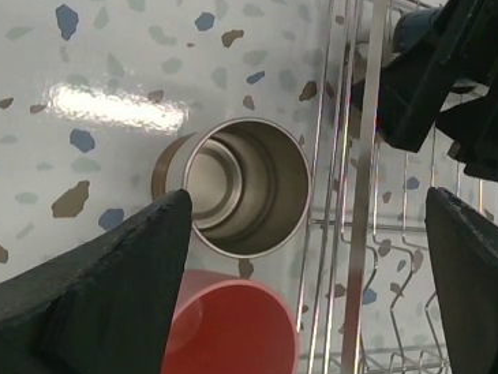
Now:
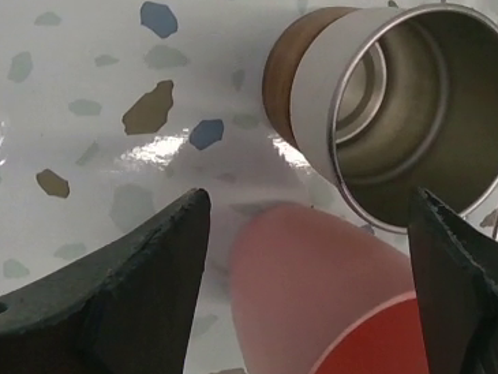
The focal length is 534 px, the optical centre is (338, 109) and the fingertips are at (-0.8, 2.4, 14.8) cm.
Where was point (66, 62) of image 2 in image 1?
[17, 167]
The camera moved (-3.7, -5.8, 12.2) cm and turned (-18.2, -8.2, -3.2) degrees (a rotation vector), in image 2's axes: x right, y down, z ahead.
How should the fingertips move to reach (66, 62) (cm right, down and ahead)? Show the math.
Same point in image 1: (17, 167)
Lens distortion: small
Without the rotation = (17, 167) rotated by (18.2, 8.2, 3.2) degrees = (111, -18)
Parallax in y = -18 - 62 = -80 px
Pixels from centre = -18 - 109 = -127 px
Depth = (focal length · move down - pixels from centre · move ahead) / parallax = (534 · (-5.8) - (-127) · 12.2) / (-80) = (-3097.2 - (-1549.4)) / (-80) = -1547.8 / (-80) = 19.3 cm
Right of the camera = (x - centre x) · depth / focal length = (66 - 338) · 19.3 / 534 = -9.8 cm
Down from the camera = (y - centre y) · depth / focal length = (62 - 109) · 19.3 / 534 = -1.7 cm
Offset = (right, down, depth) - fingertips = (-9.8, -1.7, 19.3) - (-0.8, 2.4, 14.8) = (-9.0, -4.1, 4.5) cm
Would closing now pinch that exact spot? no
